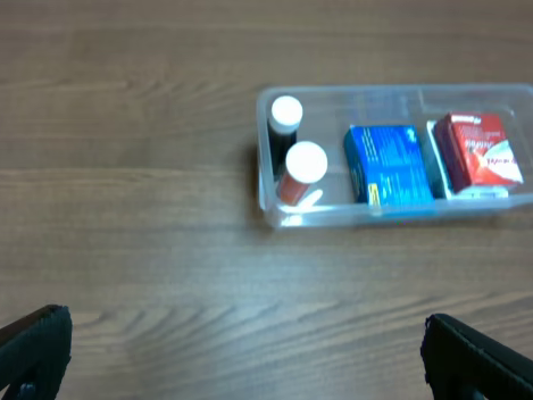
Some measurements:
Any idea how wide the red box at pixel (469, 134) is?
7.6 cm
